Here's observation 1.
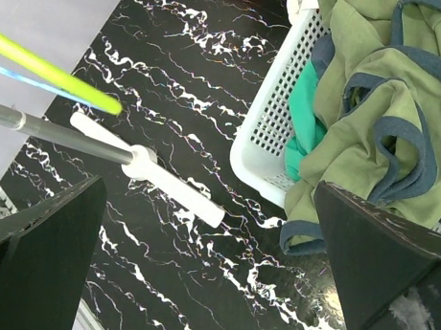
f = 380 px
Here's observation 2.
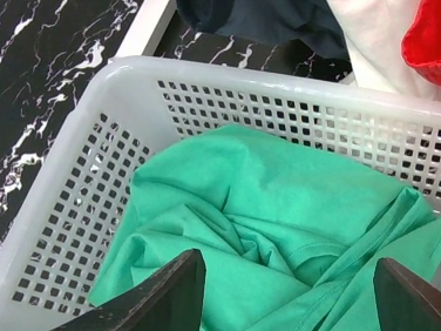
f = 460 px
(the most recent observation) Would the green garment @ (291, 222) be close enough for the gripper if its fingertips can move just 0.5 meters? Yes
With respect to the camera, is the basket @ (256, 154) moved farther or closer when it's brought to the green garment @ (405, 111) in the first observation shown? Closer
